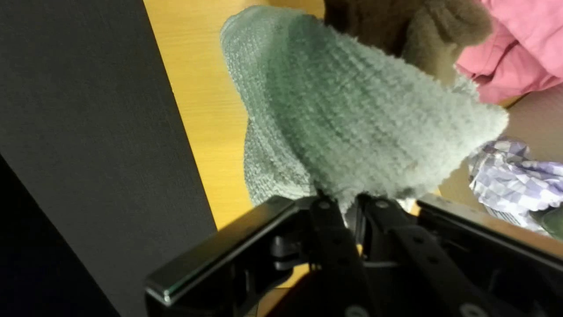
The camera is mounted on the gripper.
Question: How far off is point x=506, y=52 from whoever took this picture? Give it in m. Tell me briefly.
Answer: Approximately 0.40 metres.

Question: Depth-wise, point x=147, y=233 or point x=133, y=49: which comes first? Tell me briefly.
Answer: Point x=133, y=49 sits closer.

Question: When you look at this picture and think about how far things are from the camera, which would you say is nearer, point x=85, y=293 or point x=147, y=118? Tell me briefly.
Answer: Should be point x=147, y=118.

Question: what is distance of point x=492, y=245 to the camera
Give it in m. Tell me briefly.
Answer: The depth is 0.11 metres.

Question: In the actual world, point x=147, y=233 is how far from point x=492, y=245? Give it in m. Tell me briefly.
Answer: Straight line: 1.96 metres.

